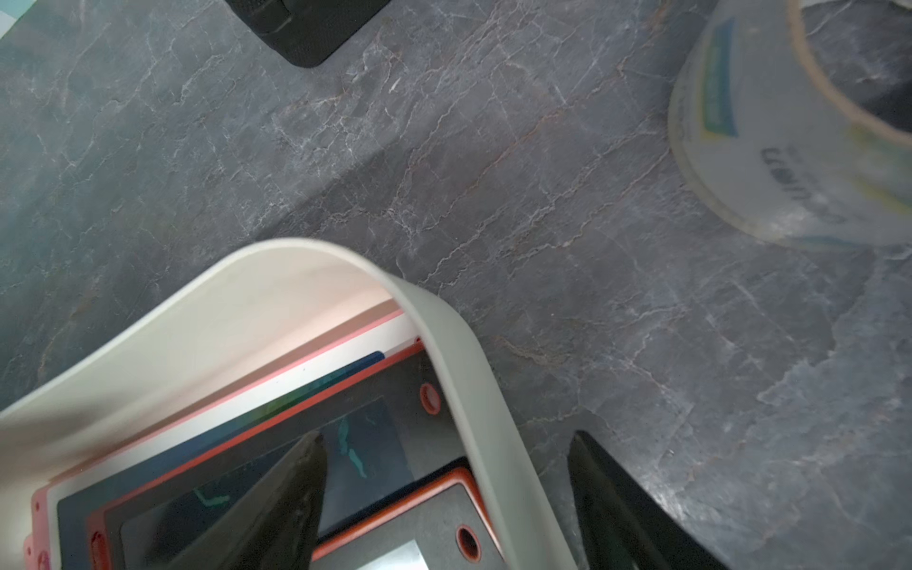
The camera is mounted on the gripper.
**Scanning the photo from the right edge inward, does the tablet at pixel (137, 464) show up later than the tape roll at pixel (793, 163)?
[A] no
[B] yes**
[B]

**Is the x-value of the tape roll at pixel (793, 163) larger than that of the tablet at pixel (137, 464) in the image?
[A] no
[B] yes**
[B]

